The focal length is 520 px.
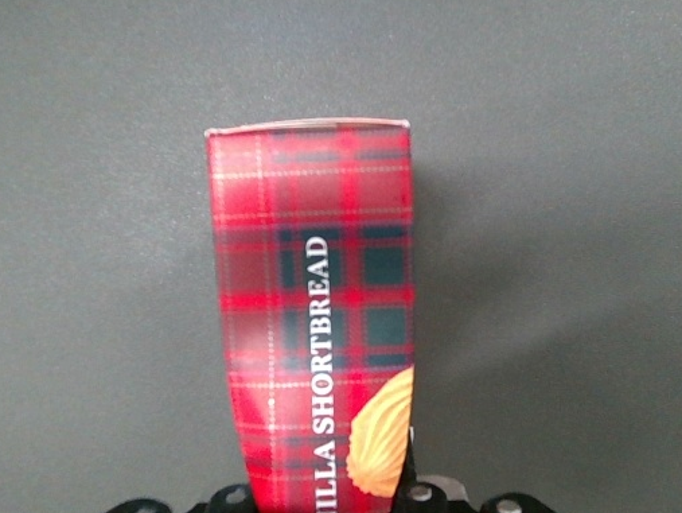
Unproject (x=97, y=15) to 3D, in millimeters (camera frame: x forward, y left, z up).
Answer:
(203, 90, 89)

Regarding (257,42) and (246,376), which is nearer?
(246,376)

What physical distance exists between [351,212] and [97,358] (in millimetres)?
163

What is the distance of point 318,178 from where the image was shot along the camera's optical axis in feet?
0.315

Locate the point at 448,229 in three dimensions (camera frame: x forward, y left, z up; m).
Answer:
(0.201, -0.042, 0.010)

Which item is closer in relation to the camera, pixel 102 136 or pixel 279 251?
pixel 279 251

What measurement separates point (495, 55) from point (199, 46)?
0.110 m

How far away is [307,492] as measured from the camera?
0.102 m

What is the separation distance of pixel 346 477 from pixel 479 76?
0.154 m

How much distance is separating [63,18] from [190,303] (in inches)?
4.55

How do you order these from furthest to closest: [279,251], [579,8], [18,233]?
[18,233] → [579,8] → [279,251]

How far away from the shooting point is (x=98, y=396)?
0.708 feet

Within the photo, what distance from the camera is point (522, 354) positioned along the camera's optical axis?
0.665 feet

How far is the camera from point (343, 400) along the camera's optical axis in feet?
0.327

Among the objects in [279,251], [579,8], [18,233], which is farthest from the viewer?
[18,233]

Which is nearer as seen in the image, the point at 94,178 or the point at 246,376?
the point at 246,376

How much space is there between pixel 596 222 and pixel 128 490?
0.719 feet

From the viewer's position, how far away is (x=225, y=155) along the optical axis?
97 mm

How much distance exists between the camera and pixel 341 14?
19.7 cm

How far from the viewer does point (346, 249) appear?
0.097 meters

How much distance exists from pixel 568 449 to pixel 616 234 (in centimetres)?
8.9

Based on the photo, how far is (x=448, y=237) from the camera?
0.660 ft

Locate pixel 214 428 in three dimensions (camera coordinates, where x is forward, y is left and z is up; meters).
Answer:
(0.214, 0.052, -0.071)
